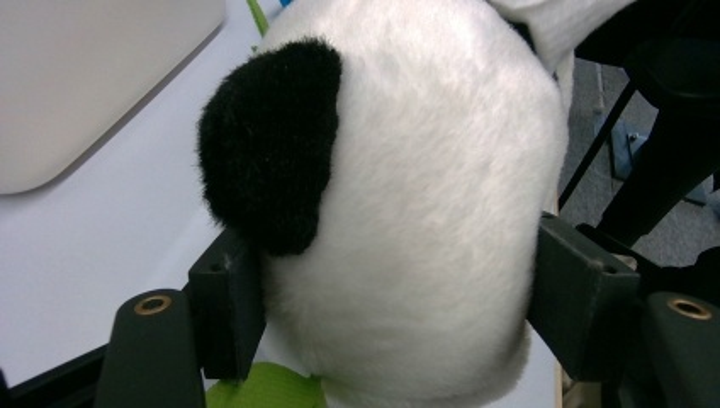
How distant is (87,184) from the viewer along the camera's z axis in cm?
23.1

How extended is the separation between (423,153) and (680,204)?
1560 mm

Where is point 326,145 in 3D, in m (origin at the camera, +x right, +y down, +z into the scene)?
(-0.006, -0.010, 0.064)

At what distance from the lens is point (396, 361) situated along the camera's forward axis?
0.242ft

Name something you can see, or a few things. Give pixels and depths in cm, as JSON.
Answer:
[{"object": "black ear", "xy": [272, 153], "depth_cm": 6.3}]

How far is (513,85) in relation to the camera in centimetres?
7.1

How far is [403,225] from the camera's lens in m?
0.066

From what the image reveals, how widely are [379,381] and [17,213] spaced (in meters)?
0.249

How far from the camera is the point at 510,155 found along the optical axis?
70mm

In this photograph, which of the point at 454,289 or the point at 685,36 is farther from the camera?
the point at 685,36

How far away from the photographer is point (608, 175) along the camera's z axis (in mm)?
1253

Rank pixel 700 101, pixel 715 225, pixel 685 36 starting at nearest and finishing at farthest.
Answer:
pixel 700 101, pixel 685 36, pixel 715 225

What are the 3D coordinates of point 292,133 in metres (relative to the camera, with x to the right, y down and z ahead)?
(-0.011, -0.012, 0.063)

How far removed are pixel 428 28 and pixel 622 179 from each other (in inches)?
57.59

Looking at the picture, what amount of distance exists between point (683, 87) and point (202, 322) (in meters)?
0.412

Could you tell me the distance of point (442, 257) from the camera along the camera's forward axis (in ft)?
0.219

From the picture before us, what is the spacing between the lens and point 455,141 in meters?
0.066

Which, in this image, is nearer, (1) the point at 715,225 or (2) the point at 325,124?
(2) the point at 325,124
